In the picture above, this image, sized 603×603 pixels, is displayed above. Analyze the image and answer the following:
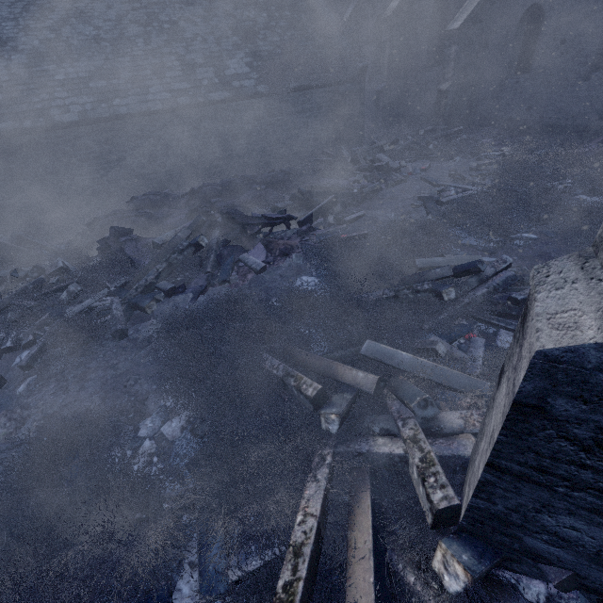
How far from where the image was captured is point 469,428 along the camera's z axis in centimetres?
267

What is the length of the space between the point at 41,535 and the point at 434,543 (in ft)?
10.5

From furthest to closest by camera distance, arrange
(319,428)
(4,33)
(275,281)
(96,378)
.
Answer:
1. (4,33)
2. (275,281)
3. (96,378)
4. (319,428)

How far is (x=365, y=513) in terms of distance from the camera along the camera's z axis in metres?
2.36

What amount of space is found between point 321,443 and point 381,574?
104 centimetres

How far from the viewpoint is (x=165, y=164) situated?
11.7 meters

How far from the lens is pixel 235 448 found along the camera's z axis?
2957 mm

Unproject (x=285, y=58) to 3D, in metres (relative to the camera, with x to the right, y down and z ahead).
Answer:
(-0.66, -9.71, 12.07)

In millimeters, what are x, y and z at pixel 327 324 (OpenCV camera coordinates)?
(385, 343, 4484)

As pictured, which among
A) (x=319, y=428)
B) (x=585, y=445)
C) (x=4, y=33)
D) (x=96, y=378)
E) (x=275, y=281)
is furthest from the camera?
(x=4, y=33)

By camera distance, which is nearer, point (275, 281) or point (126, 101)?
point (275, 281)

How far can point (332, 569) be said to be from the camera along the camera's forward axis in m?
2.20

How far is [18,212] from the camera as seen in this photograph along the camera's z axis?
1059cm

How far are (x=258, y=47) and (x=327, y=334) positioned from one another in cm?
1349

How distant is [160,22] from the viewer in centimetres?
1147

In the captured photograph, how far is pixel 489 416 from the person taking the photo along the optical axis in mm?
1849

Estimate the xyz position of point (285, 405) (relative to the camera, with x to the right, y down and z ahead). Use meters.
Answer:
(-0.17, 1.12, 3.23)

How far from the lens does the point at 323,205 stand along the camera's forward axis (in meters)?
7.68

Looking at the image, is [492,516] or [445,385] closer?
[492,516]

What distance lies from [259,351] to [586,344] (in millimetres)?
3430

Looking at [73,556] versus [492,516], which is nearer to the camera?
[492,516]

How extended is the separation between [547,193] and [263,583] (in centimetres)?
893

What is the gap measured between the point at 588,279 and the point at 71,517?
158 inches
